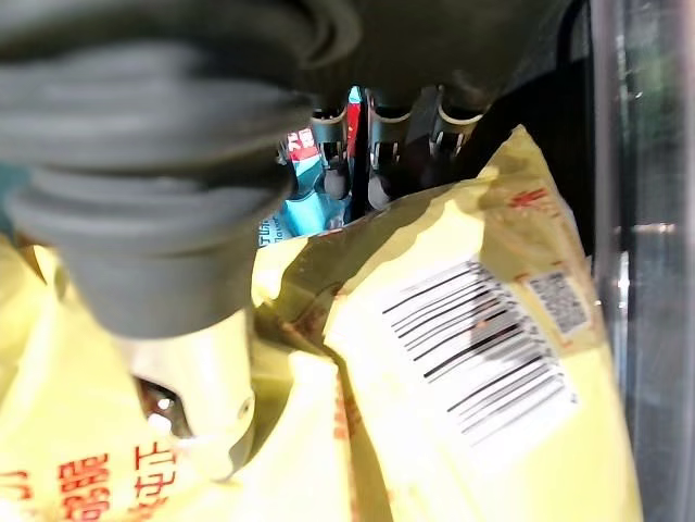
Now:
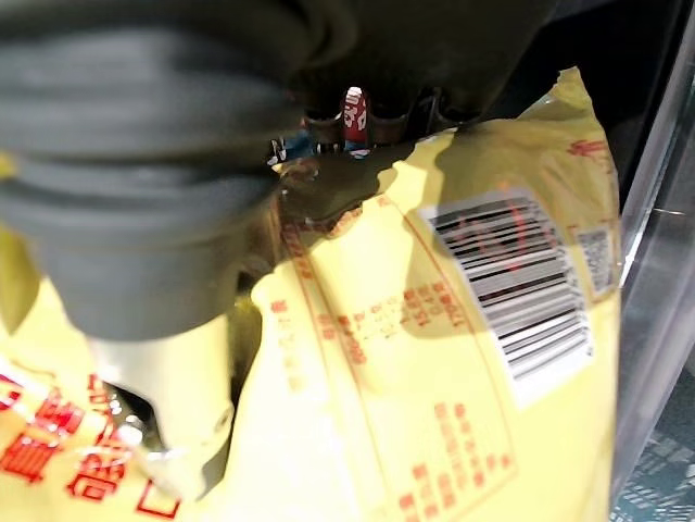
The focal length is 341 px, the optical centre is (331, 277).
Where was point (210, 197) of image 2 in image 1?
on the gripper
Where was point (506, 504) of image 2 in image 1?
out of view
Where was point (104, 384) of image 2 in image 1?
on the gripper
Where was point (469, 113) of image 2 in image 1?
on the gripper
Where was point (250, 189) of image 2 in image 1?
on the gripper
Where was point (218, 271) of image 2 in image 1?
on the gripper
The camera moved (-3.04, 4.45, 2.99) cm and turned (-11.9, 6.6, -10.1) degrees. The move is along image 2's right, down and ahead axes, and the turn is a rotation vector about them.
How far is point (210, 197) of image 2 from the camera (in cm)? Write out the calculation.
Same point in image 1: it moves with the camera, so can't triangulate
Depth by eye ≈ 4.7 cm
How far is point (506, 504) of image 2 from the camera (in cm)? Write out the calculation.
Same point in image 1: out of view, so can't triangulate
Depth by eye ≈ 7.8 cm
